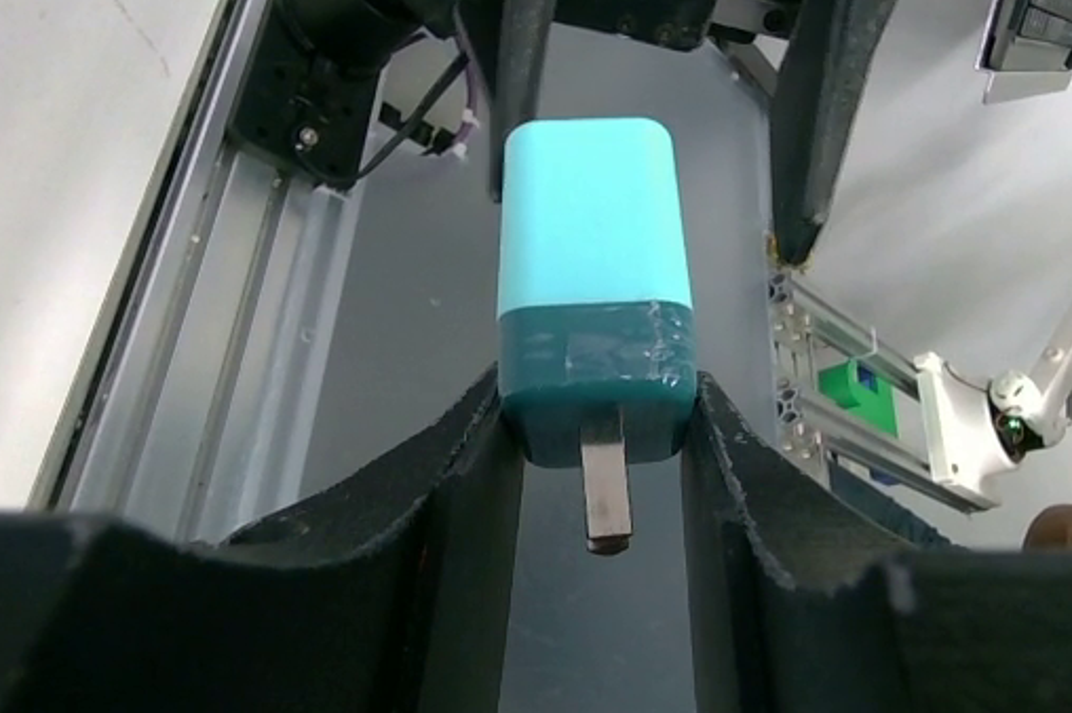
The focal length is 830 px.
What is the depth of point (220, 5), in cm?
43.9
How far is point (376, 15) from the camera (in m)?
0.43
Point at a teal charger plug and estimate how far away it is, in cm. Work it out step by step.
Pixel: (596, 292)
Edge pixels: (501, 335), (693, 335)
Size in pixels = 693 - 501 = 192 px
Actual size ≈ 2.5 cm
Distance from the camera = focal length · actual size / size in pixels = 830 · 2.5 / 192 = 10.8 cm
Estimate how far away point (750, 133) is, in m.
0.87
